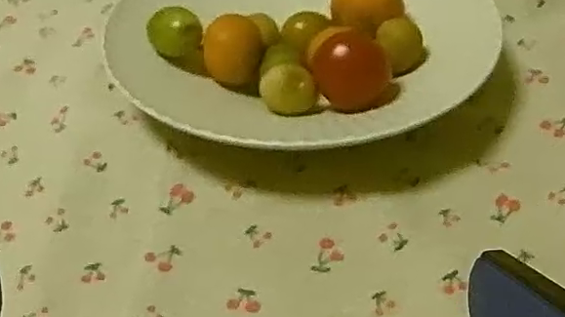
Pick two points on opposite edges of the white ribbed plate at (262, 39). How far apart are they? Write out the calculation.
True span ≈ 21.0 cm
Opposite edges: (103, 39), (501, 39)
Apparent span = 501 - 103 = 398 px
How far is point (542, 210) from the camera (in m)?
0.311
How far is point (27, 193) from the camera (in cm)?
35.3
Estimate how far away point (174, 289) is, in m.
0.299
